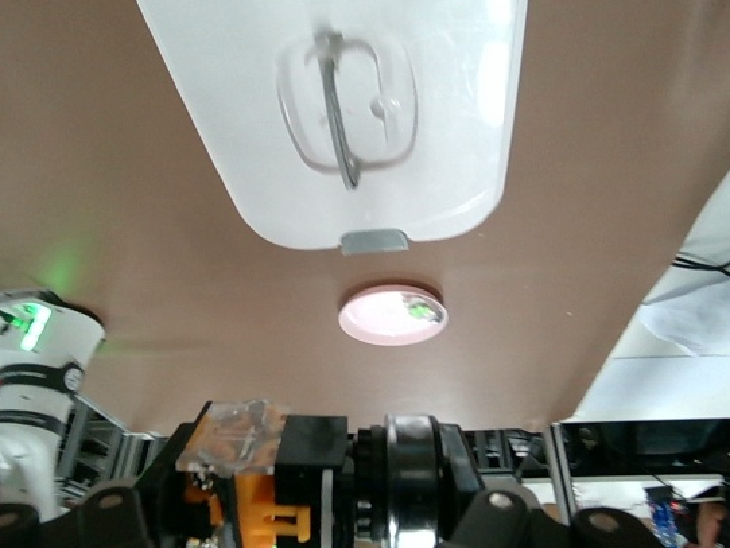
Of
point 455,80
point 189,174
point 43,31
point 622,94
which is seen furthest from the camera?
point 189,174

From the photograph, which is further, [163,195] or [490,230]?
[490,230]

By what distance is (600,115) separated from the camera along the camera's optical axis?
0.567 metres

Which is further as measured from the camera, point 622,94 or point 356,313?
point 356,313

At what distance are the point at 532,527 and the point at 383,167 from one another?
343 millimetres

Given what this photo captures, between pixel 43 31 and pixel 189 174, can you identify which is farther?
pixel 189 174

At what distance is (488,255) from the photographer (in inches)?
30.51

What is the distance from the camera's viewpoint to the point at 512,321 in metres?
0.936

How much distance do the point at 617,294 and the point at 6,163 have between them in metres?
0.901

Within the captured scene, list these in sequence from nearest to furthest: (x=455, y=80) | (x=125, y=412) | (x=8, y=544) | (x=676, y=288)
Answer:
(x=8, y=544) → (x=455, y=80) → (x=676, y=288) → (x=125, y=412)

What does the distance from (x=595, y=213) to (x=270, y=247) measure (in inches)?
17.76

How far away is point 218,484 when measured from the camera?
4.58 inches

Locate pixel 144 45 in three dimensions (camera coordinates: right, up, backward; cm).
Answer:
(-21.2, 22.1, -49.1)

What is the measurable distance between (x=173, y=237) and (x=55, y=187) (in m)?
0.159

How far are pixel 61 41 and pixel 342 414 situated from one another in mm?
1041

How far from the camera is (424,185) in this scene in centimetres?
43.9

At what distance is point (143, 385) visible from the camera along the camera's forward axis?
3.865ft

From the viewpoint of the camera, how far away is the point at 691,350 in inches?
40.56

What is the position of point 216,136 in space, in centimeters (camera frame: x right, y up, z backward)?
(-11.5, 10.6, -39.8)

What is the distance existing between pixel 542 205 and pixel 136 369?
881 mm

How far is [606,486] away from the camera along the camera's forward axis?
6.623ft

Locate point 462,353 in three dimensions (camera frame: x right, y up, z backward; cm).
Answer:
(19.3, -15.7, -104.3)

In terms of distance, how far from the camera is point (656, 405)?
4.273 feet
